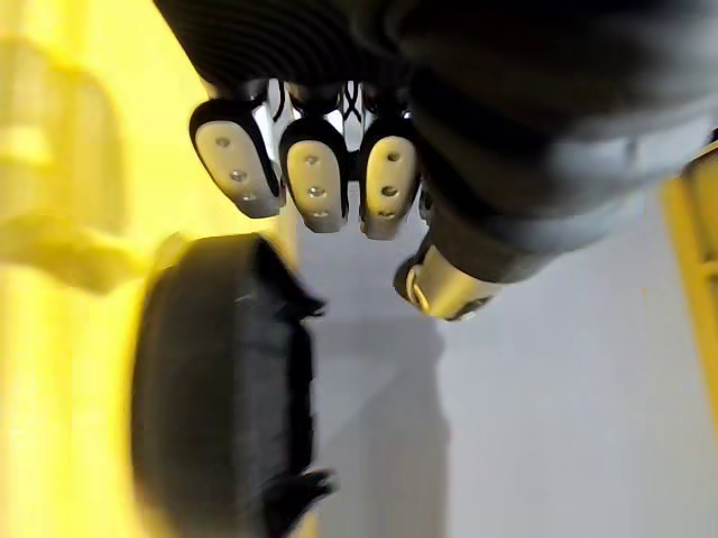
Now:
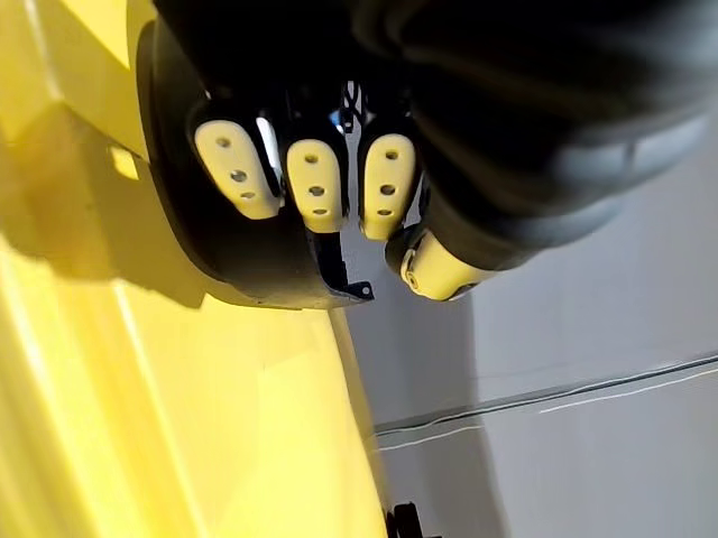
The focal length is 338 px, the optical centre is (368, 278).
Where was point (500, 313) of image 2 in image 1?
[468, 480]
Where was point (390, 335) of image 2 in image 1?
[347, 489]
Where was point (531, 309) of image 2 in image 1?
[500, 481]
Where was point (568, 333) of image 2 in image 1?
[539, 516]
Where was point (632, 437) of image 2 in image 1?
out of view
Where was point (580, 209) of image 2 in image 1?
on the gripper
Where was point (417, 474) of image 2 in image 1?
out of view
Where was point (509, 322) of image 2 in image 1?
[477, 493]
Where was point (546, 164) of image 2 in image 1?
on the gripper
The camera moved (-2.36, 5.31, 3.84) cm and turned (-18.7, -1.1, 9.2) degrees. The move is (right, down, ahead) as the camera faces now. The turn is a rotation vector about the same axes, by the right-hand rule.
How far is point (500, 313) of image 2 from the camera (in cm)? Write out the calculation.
In image 1: (468, 480)
Lens distortion: small
Without the rotation = (468, 480) rotated by (18.7, 1.1, -9.2) degrees = (482, 336)
Parallax in y = 336 − 313 = 23 px
Pixels from centre = 336 − 278 = 58 px
Depth = (focal length × move down − pixels from centre × move ahead) ÷ parallax = (338 × 5.31 − 58 × 3.84) ÷ 23 = (1794.78 − 222.72) ÷ 23 = 1572.06 ÷ 23 = 68.4 cm
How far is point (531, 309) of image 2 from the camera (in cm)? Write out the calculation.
In image 1: (500, 481)
Lens distortion: small
Without the rotation = (500, 481) rotated by (18.7, 1.1, -9.2) degrees = (511, 332)
Parallax in y = 332 − 309 = 23 px
Pixels from centre = 332 − 278 = 54 px
Depth = (focal length × move down − pixels from centre × move ahead) ÷ parallax = (338 × 5.31 − 54 × 3.84) ÷ 23 = (1794.78 − 207.36) ÷ 23 = 1587.42 ÷ 23 = 69.0 cm
